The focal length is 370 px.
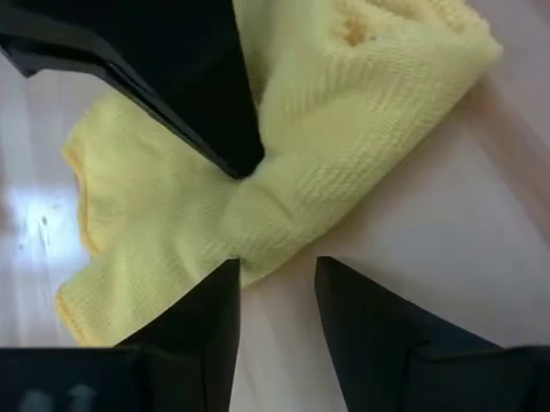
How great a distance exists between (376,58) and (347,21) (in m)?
0.018

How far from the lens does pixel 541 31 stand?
0.091m

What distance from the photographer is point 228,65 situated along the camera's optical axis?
0.104m

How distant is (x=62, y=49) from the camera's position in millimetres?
114

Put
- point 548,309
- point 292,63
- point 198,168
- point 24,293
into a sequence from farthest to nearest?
point 24,293 > point 198,168 > point 292,63 > point 548,309

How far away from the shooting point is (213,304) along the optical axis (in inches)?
2.89

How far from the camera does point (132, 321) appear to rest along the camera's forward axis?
0.408 ft

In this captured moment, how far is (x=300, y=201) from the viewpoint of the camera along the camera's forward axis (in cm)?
10.4

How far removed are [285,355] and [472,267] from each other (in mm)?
58

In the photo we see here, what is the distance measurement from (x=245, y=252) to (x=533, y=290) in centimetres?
7.1

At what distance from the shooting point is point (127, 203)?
0.156 m

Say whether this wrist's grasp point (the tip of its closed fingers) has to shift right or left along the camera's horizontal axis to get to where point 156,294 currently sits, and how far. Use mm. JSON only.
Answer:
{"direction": "left", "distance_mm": 41}

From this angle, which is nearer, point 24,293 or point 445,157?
point 445,157

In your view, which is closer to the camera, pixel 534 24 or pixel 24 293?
pixel 534 24

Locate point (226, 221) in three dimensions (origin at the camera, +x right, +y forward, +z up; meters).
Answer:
(-0.016, 0.118, -0.005)

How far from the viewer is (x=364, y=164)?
96 millimetres

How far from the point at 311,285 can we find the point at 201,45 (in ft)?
0.248

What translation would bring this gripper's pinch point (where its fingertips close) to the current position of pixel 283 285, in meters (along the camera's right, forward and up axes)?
(0.002, 0.009, -0.005)

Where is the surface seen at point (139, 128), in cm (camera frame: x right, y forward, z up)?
(-6.0, 15.9, 3.4)

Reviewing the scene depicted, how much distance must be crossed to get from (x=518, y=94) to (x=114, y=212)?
14.7 centimetres

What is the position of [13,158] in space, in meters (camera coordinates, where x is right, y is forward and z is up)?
(-0.190, 0.251, 0.035)

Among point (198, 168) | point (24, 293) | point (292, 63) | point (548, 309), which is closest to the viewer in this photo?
point (548, 309)

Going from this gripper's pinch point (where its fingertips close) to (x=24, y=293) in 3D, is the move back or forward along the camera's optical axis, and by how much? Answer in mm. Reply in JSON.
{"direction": "forward", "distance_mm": 106}

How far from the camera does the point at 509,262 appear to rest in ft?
0.289

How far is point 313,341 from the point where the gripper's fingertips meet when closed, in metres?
0.023
